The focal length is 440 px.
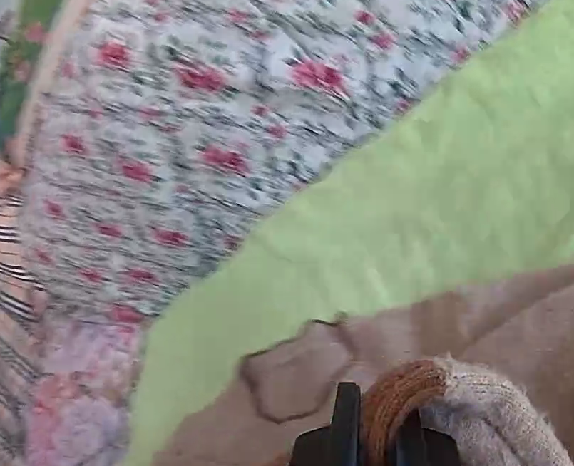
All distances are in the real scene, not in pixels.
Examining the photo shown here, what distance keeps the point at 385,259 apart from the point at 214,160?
0.246m

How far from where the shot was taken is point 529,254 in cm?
22.5

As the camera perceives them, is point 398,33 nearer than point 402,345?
No

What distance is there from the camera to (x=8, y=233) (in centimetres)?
80.1

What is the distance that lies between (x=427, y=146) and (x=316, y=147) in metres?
0.141

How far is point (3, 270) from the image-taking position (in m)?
0.759

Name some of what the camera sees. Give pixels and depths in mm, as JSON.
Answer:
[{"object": "sweater", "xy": [555, 325], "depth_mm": 165}]

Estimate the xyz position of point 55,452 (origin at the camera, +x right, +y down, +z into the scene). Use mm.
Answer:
(-430, 361, 628)

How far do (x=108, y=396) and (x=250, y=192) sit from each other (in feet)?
1.532

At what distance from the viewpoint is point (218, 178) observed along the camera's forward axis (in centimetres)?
51.2

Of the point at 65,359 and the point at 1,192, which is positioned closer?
the point at 65,359

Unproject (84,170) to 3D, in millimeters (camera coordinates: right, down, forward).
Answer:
(-277, -89, 549)

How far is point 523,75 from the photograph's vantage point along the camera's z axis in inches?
11.01

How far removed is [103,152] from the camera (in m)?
0.516

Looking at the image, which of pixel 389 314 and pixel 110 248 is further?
pixel 110 248

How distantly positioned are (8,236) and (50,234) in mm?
228

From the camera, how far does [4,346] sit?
0.714m

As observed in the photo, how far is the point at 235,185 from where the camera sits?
1.677 ft
